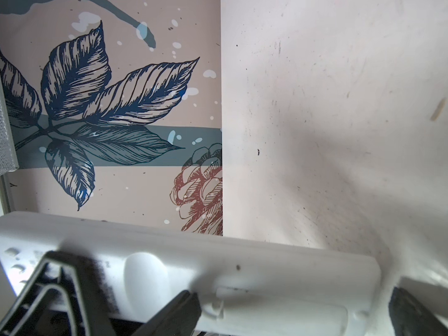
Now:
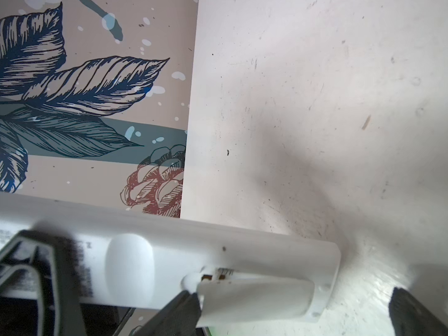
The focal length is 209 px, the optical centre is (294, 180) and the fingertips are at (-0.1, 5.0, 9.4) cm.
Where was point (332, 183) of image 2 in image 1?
[381, 192]
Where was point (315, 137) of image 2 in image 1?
[357, 133]
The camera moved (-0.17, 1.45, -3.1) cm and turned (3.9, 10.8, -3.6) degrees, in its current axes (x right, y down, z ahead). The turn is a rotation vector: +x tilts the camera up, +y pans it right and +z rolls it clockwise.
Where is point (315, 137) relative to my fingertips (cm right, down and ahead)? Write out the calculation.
Match in image 1: (357, 133)
Lens distortion: small
Without the rotation = (357, 133) rotated by (-3.9, -10.8, 3.6) degrees = (318, 152)
Shift in y = 152 - 137 = 15 px
Pixels from centre = 152 - 180 = -28 px
Depth = (focal length * move down - pixels from centre * move ahead) / shift = (209 * 1.45 - (-28) * (-3.1)) / 15 = (303.05 - 86.8) / 15 = 216.25 / 15 = 14.4 cm
Right of the camera: about 1.5 cm
Down from the camera: about -2.8 cm
Offset = (right, down, depth) - fingertips = (1.5, -2.8, 14.4) - (-0.1, 5.0, 9.4) = (1.6, -7.8, 5.0) cm
Would closing now pinch that exact spot? no
